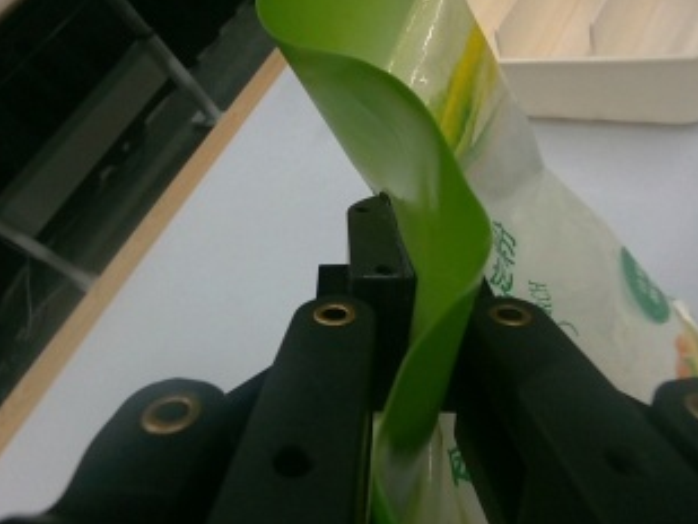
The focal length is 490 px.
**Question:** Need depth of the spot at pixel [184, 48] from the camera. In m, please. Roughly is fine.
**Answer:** Looks like 2.35 m.

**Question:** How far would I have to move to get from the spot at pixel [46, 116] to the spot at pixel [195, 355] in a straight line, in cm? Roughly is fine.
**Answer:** Best guess: 197 cm.

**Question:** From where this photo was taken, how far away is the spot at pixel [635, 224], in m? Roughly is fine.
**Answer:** Depth: 0.23 m.

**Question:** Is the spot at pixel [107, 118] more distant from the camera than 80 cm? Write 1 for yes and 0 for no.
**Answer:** 1

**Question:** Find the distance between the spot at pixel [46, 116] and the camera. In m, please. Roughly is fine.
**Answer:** I'd say 1.87 m.

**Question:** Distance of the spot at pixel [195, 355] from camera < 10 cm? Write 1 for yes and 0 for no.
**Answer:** 0

